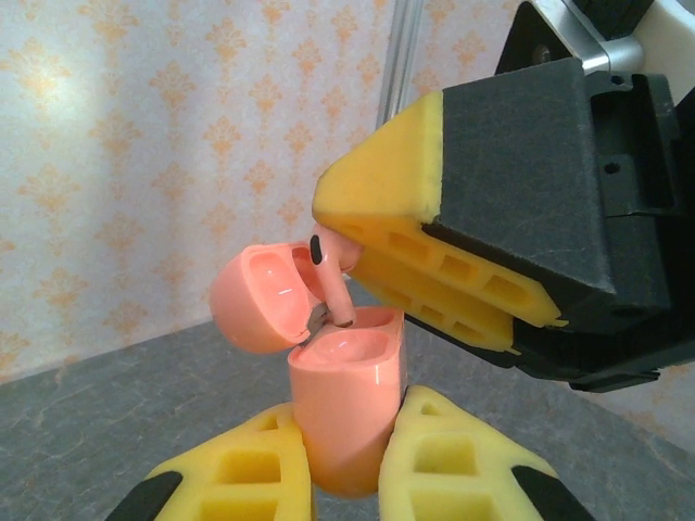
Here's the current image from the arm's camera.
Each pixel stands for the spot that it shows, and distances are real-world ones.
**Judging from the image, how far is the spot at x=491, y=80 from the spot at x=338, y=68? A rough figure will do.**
675 millimetres.

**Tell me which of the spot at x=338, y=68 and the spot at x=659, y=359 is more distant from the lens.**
The spot at x=338, y=68.

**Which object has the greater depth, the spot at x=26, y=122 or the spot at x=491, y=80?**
The spot at x=26, y=122.

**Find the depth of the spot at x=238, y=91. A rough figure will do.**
597 millimetres.

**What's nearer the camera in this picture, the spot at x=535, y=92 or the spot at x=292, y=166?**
The spot at x=535, y=92.

